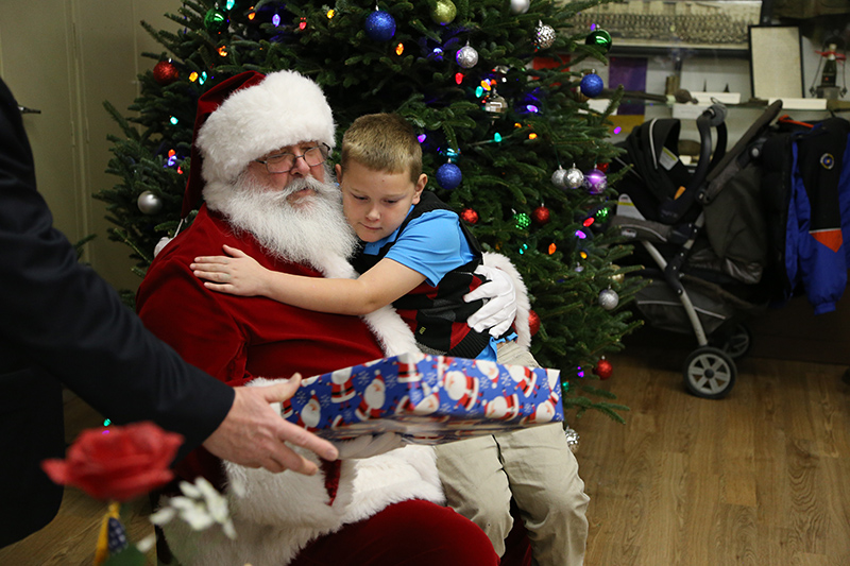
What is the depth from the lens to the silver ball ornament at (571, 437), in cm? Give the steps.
Edge pixels: (569, 426), (574, 452)
Actual size across the line of sight ≈ 10.3 cm
Apparent size = √((574 − 569)² + (452 − 426)²) = 26 px
Focal length ≈ 690 px
Distance = focal length × actual size ÷ apparent size = 690 × 10.3 ÷ 26 = 273.3 cm
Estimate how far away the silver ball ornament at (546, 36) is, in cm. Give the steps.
Edge pixels: (540, 21), (540, 48)
Actual size across the line of sight ≈ 9.7 cm
Apparent size = 48 − 21 = 27 px
Distance = focal length × actual size ÷ apparent size = 690 × 9.7 ÷ 27 = 247.9 cm
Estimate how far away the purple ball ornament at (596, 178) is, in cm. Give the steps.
Edge pixels: (595, 165), (595, 194)
Actual size across the line of sight ≈ 11.2 cm
Apparent size = 194 − 165 = 29 px
Distance = focal length × actual size ÷ apparent size = 690 × 11.2 ÷ 29 = 266.5 cm
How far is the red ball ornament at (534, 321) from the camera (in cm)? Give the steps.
Edge pixels: (531, 309), (535, 334)
Actual size across the line of sight ≈ 8.4 cm
Apparent size = √((535 − 531)² + (334 − 309)²) = 25 px
Distance = focal length × actual size ÷ apparent size = 690 × 8.4 ÷ 25 = 231.8 cm
